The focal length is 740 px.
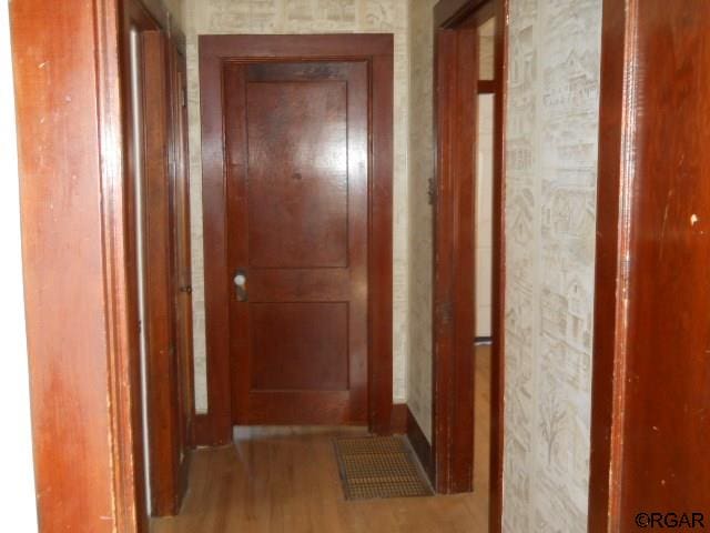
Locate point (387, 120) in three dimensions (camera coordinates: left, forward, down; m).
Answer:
(-0.17, 3.81, -0.75)

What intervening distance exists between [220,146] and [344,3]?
0.95m

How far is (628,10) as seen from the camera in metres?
1.33

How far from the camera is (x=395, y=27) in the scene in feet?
12.4

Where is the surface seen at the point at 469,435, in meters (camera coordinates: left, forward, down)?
(-0.51, 3.27, 0.75)

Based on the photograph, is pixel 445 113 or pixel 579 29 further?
pixel 445 113

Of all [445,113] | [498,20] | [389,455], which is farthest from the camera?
[389,455]

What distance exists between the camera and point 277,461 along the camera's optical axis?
12.1 ft

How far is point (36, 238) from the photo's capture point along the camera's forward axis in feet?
3.38

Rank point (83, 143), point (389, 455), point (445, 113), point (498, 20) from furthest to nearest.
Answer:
point (389, 455)
point (445, 113)
point (498, 20)
point (83, 143)

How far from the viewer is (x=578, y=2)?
1.63 metres

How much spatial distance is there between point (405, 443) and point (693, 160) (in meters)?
2.96

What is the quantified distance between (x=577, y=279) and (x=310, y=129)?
2405 mm

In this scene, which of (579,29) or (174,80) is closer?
(579,29)

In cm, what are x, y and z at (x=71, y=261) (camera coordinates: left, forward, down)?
(40, 104, -1)

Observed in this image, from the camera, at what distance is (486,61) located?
17.8ft

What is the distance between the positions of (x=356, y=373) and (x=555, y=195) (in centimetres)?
240

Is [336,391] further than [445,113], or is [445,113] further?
[336,391]

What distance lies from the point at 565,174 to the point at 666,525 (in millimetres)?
805

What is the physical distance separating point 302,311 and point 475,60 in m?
1.60

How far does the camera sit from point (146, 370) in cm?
292

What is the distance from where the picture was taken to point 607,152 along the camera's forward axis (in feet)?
4.72

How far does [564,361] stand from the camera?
1771mm
